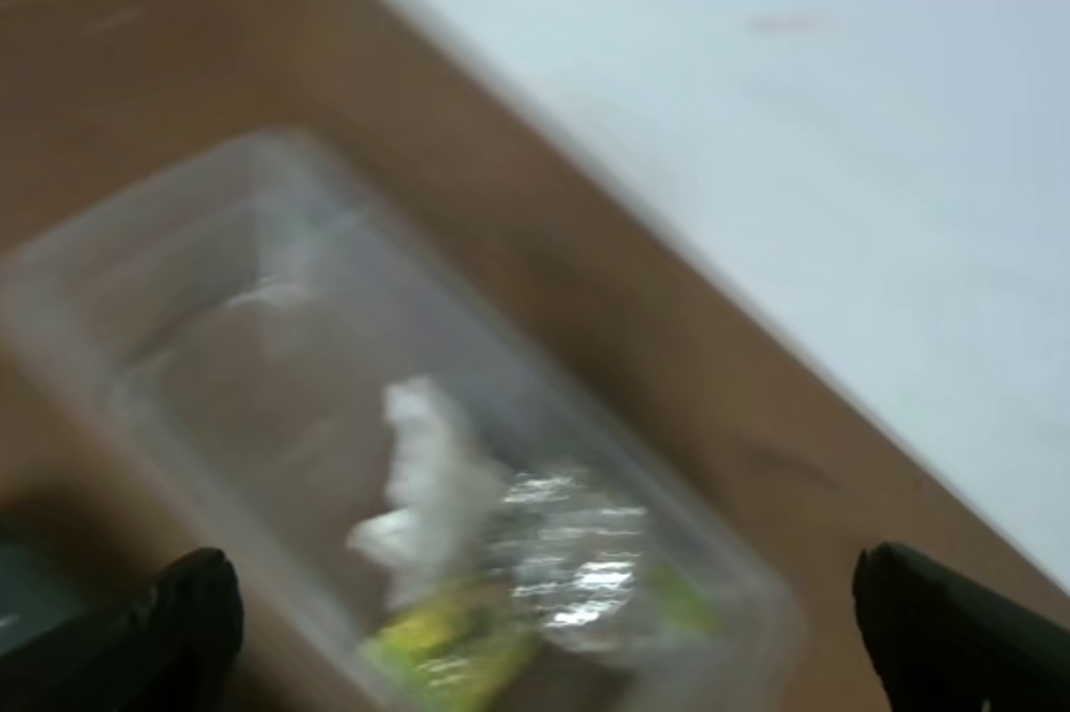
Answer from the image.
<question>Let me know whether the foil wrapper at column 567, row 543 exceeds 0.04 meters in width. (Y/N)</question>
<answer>Y.</answer>
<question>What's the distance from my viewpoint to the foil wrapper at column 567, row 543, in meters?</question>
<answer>Around 0.300 meters.</answer>
